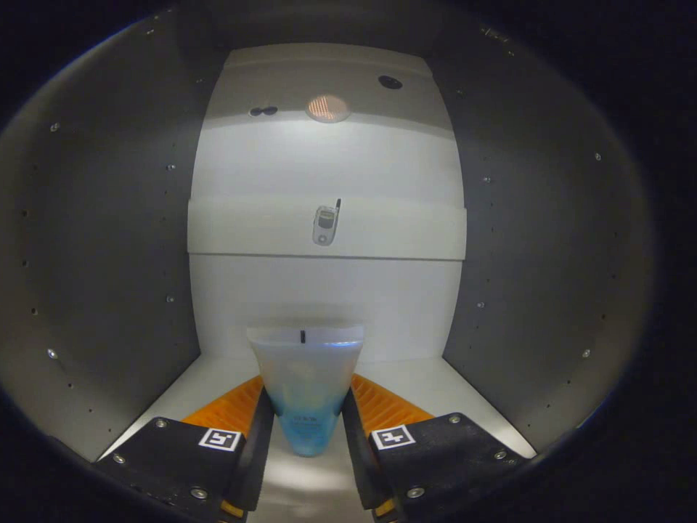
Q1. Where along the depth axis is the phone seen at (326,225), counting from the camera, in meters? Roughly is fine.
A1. 0.26 m

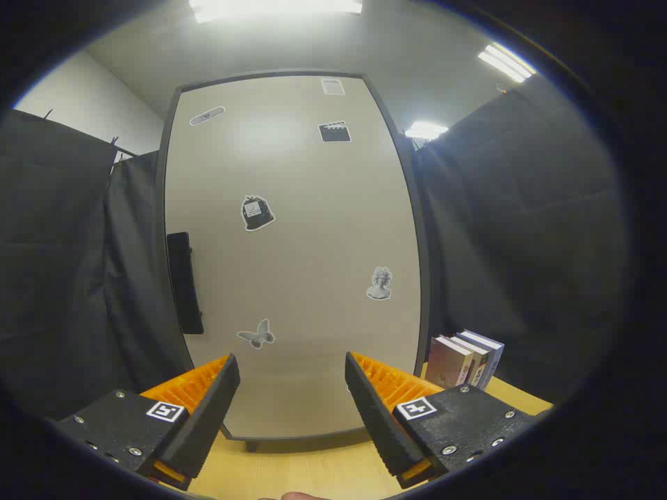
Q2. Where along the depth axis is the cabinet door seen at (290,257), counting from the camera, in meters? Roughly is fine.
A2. 0.27 m

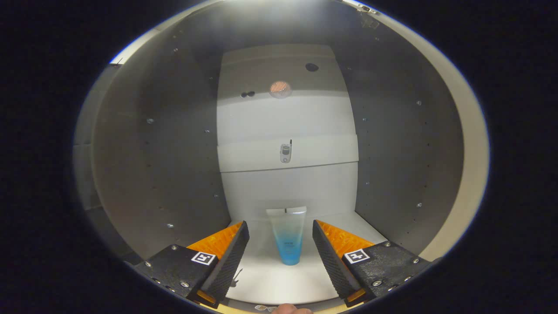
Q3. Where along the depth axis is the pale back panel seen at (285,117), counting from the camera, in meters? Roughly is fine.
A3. 0.32 m

